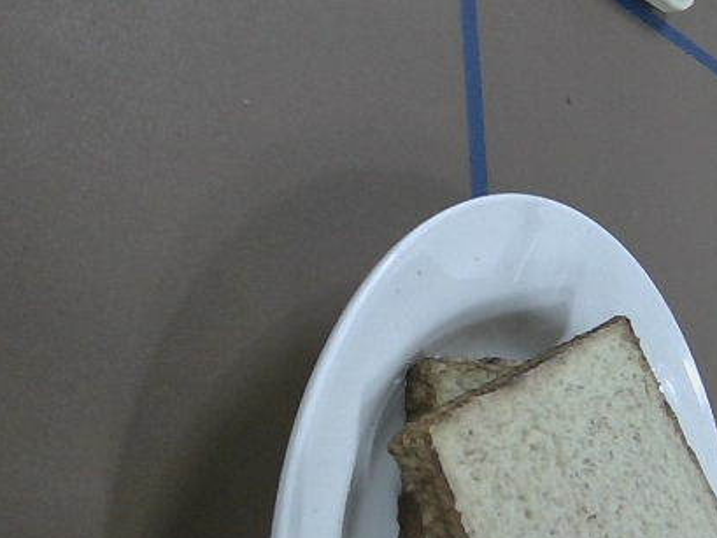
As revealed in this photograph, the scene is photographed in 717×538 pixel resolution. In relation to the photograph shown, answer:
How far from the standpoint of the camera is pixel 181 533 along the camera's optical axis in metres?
0.192

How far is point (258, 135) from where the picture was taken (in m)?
0.232

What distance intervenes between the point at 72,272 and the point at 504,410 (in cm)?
11.0

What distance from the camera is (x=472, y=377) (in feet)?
0.756

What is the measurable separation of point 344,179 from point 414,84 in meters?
0.055

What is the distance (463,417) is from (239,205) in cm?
8.3

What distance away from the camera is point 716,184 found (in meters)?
0.463

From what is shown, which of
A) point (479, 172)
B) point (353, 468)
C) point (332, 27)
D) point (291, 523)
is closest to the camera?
point (291, 523)

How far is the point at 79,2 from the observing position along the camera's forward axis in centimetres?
20.1

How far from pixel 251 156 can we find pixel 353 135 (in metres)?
0.043

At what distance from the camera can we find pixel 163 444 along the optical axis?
0.193m

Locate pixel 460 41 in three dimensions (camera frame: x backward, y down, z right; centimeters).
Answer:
(-31.1, -8.6, 3.8)

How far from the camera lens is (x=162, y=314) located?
19.9 cm

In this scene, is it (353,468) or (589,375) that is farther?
(589,375)

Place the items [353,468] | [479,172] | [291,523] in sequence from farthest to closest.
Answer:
[479,172] > [353,468] > [291,523]

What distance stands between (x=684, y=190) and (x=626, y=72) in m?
0.073

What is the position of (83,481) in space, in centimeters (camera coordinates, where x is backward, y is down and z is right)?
(-17.8, 4.7, -6.0)

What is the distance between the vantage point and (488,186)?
0.306 metres

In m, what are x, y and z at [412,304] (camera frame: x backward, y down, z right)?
(-0.216, 0.009, 0.014)

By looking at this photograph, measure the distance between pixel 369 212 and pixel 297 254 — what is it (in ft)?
0.115

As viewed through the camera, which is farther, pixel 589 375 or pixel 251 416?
pixel 589 375

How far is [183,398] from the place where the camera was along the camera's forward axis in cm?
19.9
